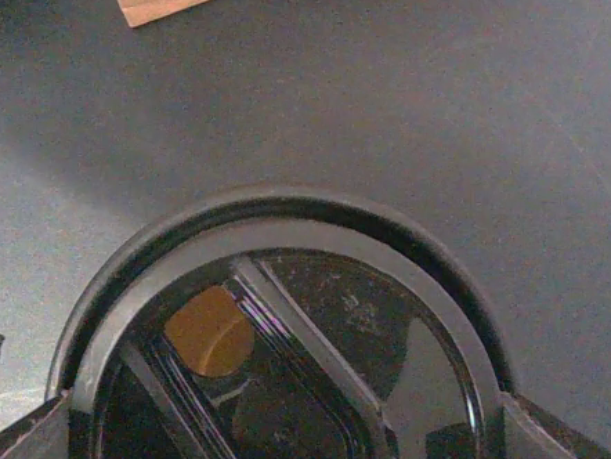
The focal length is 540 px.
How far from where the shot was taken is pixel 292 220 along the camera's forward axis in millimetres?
87

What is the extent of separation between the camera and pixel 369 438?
90mm

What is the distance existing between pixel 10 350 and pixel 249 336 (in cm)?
15.9

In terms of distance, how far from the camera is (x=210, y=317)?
0.09 meters

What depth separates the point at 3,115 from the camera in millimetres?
226

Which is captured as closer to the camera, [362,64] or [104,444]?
[104,444]

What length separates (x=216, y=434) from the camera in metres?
0.09

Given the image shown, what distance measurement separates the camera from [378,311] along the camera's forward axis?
9.2 centimetres

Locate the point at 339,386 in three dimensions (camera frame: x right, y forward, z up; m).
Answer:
(0.006, 0.089, -0.026)

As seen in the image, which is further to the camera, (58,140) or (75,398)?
(58,140)

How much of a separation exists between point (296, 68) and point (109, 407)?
181mm

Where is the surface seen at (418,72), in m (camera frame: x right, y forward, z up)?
(0.048, 0.235, 0.067)

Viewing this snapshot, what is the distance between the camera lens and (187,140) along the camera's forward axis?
0.741ft

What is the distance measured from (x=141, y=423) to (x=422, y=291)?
0.166 ft

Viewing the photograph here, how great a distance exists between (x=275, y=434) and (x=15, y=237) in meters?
0.17

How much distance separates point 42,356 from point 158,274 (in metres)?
0.15

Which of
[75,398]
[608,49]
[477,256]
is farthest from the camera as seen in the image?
[608,49]

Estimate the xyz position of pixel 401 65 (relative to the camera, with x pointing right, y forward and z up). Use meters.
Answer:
(0.041, 0.236, 0.070)

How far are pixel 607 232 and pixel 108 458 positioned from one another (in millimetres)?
207

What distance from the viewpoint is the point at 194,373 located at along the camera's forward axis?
90 mm

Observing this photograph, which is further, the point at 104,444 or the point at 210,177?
the point at 210,177

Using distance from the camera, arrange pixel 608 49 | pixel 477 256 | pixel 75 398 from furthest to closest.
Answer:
1. pixel 608 49
2. pixel 477 256
3. pixel 75 398

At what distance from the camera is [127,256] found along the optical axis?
94 mm
